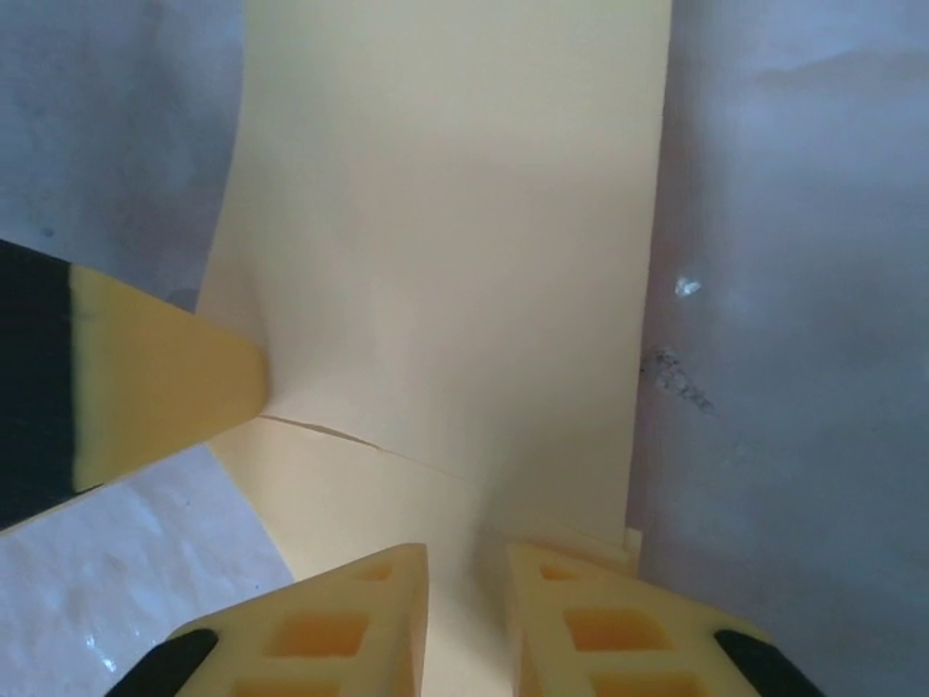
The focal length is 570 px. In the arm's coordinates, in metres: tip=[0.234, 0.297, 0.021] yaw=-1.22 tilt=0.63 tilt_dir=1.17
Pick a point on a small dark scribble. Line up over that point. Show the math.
Small dark scribble: at (659, 369)
Going straight down, the gripper lands at: (492, 551)
Error right in the image: about 0.028 m
Error up in the image: about 0.033 m
Image right, in the arm's axes = (cos(yaw), sin(yaw)) = (cos(-1.22), sin(-1.22)) = (0.344, -0.939)
Image up, in the arm's axes = (-sin(yaw), cos(yaw)) = (0.939, 0.344)
Move = error right * image right + error up * image up = 0.028 * (0.344, -0.939) + 0.033 * (0.939, 0.344) = (0.041, -0.015) m
New position = tip + move = (0.234, 0.297) + (0.041, -0.015) = (0.275, 0.282) m
Distance to move = sqrt(0.041^2 + (-0.015)^2) = 0.044 m
Lined up already (within 0.02 m)? 0.044 >= 0.02, so no
